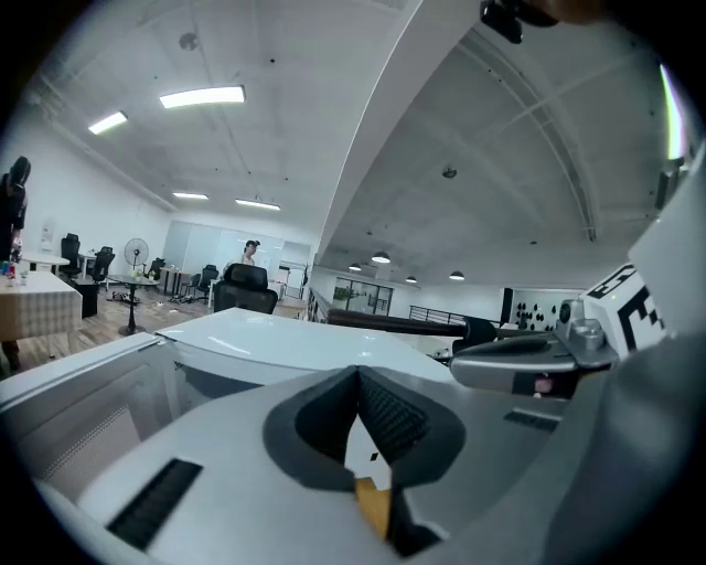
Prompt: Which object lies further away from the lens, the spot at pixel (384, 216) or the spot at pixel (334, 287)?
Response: spot at pixel (334, 287)

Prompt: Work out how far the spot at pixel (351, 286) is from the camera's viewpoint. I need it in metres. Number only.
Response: 8.08

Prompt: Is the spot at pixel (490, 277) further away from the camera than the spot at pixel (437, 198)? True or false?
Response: true

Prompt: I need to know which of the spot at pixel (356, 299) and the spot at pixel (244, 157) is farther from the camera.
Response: spot at pixel (356, 299)

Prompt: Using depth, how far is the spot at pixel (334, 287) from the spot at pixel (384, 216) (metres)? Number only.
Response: 4.45

